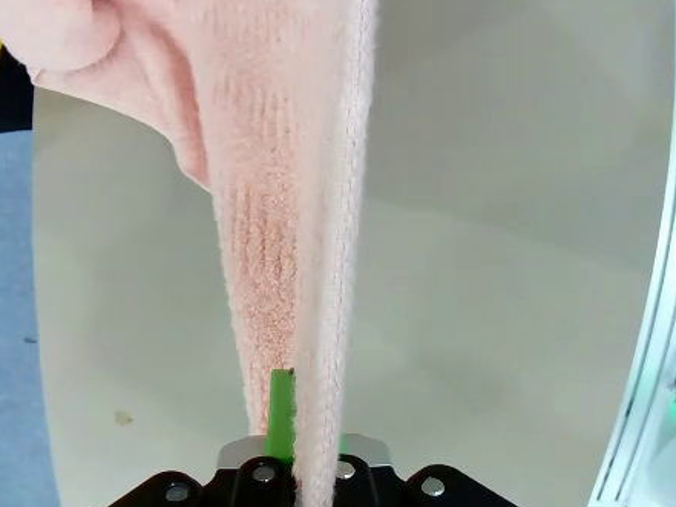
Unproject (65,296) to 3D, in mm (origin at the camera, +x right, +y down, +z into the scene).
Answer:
(-278, 44, 521)

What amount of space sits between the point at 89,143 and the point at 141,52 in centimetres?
11.8

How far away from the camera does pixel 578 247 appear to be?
0.46 m

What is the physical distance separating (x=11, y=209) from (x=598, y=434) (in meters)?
1.58

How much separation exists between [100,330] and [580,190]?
0.47m

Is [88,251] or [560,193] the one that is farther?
[88,251]

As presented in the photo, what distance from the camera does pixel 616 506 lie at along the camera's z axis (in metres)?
0.66

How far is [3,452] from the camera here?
64.86 inches

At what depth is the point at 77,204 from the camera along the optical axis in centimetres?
49.9

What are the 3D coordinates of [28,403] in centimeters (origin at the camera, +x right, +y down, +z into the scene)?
(-101.1, 49.6, 158.5)

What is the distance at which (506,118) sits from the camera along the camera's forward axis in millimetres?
443

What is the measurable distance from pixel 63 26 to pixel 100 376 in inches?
13.67

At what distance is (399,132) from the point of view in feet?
1.49

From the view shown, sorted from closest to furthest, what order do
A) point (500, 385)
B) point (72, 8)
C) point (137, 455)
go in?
point (72, 8), point (500, 385), point (137, 455)

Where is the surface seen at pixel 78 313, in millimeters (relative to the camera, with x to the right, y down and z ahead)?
(-263, 61, 522)

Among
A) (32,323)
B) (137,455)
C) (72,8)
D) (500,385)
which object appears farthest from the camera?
(32,323)

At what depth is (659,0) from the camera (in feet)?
1.32

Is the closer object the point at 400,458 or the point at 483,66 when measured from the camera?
the point at 483,66

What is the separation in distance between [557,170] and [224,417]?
0.39 meters

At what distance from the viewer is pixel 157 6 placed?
0.39m

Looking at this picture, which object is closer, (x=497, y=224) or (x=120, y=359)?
(x=497, y=224)

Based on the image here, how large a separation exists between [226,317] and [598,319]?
1.126ft

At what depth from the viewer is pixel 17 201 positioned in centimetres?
144.1
